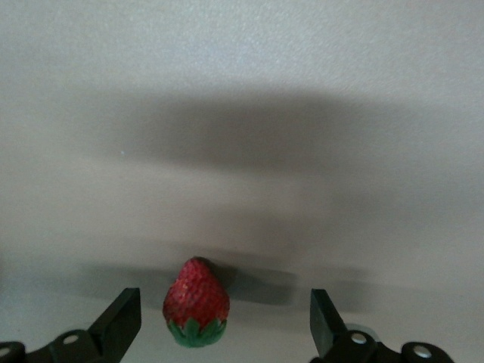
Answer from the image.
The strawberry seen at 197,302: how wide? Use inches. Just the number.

1.2

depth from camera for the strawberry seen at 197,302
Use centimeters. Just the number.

13.4

